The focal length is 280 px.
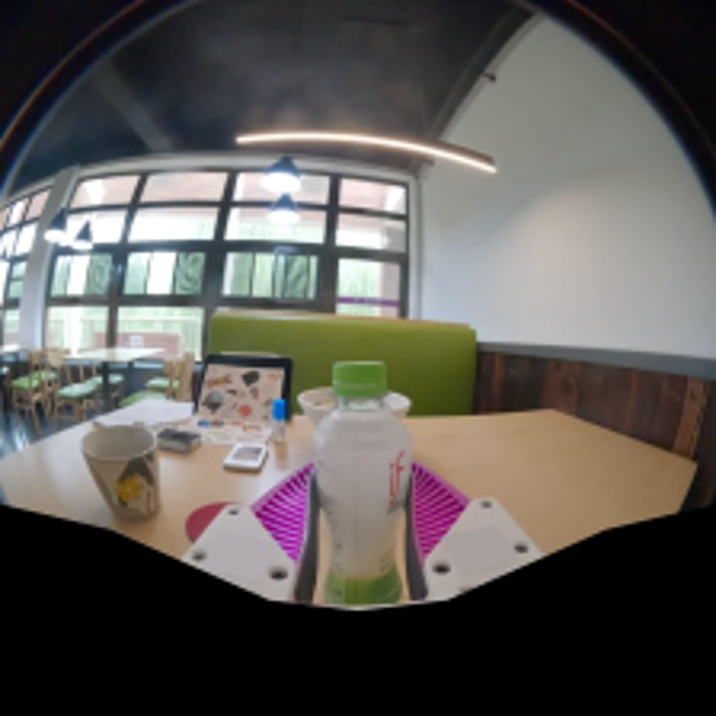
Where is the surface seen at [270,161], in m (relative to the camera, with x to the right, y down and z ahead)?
(-1.034, -2.291, 2.557)

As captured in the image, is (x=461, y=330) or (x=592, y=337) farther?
(x=461, y=330)

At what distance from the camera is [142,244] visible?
91.55 inches

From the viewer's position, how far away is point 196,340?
2694 millimetres

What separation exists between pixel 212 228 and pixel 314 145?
149.1 cm

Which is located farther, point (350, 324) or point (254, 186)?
point (254, 186)

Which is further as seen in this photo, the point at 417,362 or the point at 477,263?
the point at 477,263

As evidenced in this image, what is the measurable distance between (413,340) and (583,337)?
0.78 meters

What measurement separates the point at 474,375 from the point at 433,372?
0.23m

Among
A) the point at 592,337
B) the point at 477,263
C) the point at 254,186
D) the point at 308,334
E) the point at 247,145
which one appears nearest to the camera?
the point at 592,337

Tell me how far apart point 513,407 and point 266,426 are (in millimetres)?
941

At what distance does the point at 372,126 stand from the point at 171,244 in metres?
2.57

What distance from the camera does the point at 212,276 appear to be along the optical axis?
2670 mm

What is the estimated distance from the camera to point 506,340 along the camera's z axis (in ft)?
4.68

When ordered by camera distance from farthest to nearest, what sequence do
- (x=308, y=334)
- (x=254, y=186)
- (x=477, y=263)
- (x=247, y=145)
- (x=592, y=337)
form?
(x=254, y=186)
(x=247, y=145)
(x=477, y=263)
(x=308, y=334)
(x=592, y=337)

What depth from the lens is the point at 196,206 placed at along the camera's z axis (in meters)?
2.49

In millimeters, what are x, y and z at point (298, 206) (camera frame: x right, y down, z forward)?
(-685, -1736, 2840)

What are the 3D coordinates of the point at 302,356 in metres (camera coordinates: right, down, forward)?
(-0.249, -0.003, 1.224)

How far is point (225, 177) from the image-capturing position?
100.21 inches

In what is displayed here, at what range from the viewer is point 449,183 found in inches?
81.82

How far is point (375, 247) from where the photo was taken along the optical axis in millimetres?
3078

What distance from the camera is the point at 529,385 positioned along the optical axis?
36.40 inches

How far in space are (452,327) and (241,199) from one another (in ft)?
9.22
